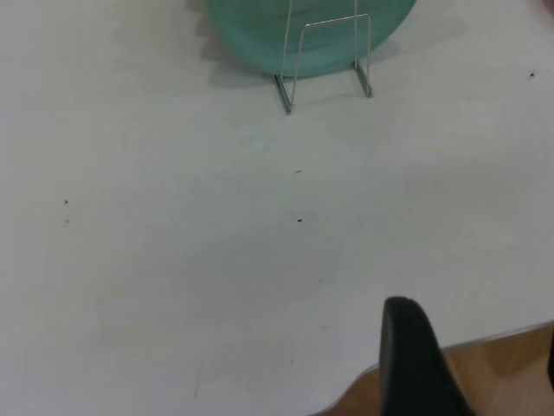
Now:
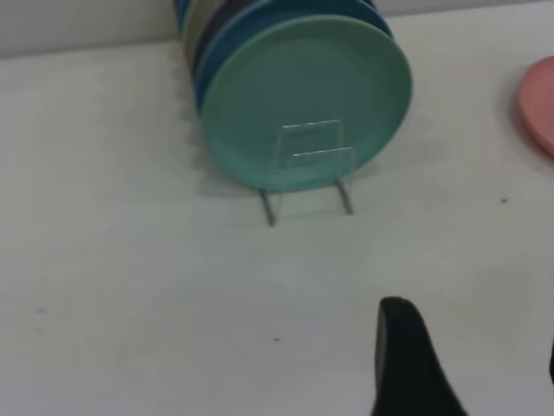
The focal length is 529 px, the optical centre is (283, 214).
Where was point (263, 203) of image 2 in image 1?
[278, 90]
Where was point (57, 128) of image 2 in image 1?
[62, 27]
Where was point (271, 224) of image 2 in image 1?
[287, 111]
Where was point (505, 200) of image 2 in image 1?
[532, 75]
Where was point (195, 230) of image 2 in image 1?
[209, 121]
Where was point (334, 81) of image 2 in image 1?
out of view
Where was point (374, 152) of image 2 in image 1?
[393, 27]
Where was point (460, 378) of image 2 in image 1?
[485, 250]
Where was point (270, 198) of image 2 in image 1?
[285, 85]
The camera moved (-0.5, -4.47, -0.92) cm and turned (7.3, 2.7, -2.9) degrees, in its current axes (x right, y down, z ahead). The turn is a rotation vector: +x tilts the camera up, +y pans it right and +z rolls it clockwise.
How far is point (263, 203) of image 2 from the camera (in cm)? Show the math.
In image 1: (278, 90)
Lens distortion: small
With the camera's turn undone = (278, 90) rotated by (-7.3, -2.7, 2.9) degrees = (258, 159)
Parallax in y = 159 − 203 = -44 px
Pixels from centre = 159 − 214 = -55 px
Depth = (focal length × move down − pixels from centre × move ahead) / parallax = (529 × (-4.47) − (-55) × (-0.92)) / (-44) = (-2364.63 − 50.6) / (-44) = -2415.23 / (-44) = 54.9 cm
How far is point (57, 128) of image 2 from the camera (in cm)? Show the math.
In image 1: (62, 27)
Lens distortion: small
With the camera's turn undone = (62, 27) rotated by (-7.3, -2.7, 2.9) degrees = (49, 86)
Parallax in y = 86 − 128 = -42 px
Pixels from centre = 86 − 214 = -128 px
Depth = (focal length × move down − pixels from centre × move ahead) / parallax = (529 × (-4.47) − (-128) × (-0.92)) / (-42) = (-2364.63 − 117.76) / (-42) = -2482.39 / (-42) = 59.1 cm
